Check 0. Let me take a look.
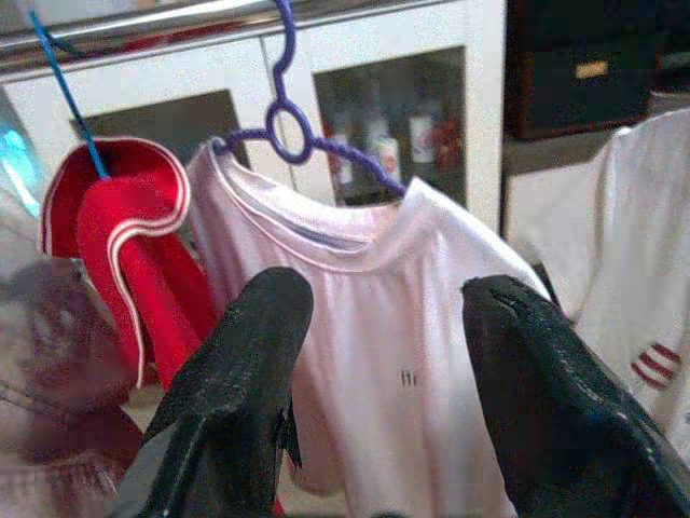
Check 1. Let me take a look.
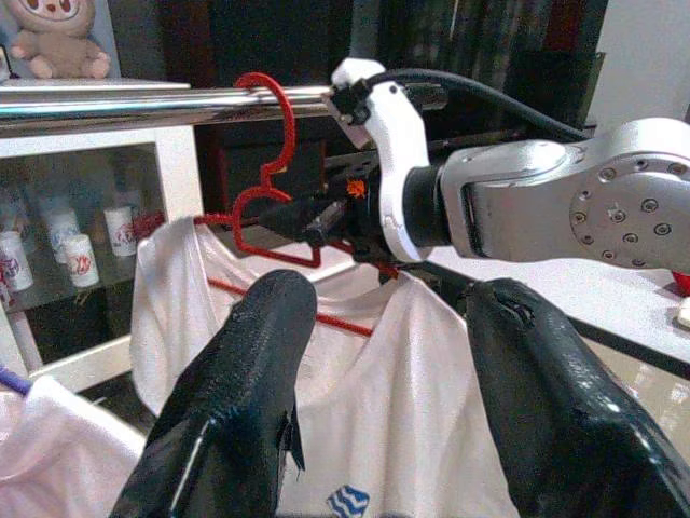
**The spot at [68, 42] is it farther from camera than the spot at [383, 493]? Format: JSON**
{"estimate": true}

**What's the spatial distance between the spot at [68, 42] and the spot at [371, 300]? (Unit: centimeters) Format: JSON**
{"estimate_cm": 81.4}

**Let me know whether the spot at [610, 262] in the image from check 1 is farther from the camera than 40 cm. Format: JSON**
{"estimate": false}

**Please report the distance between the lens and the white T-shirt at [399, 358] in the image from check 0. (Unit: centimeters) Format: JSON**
{"estimate_cm": 30.5}

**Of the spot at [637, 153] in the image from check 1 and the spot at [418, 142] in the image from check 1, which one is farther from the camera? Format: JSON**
{"estimate": "spot at [418, 142] in the image from check 1"}

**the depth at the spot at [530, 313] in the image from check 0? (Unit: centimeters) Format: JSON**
{"estimate_cm": 7.5}

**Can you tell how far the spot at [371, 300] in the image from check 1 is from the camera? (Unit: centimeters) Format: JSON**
{"estimate_cm": 32.8}

